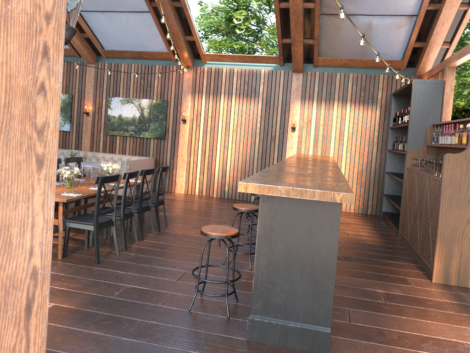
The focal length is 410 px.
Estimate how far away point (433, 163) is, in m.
6.753
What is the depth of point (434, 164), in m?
6.337
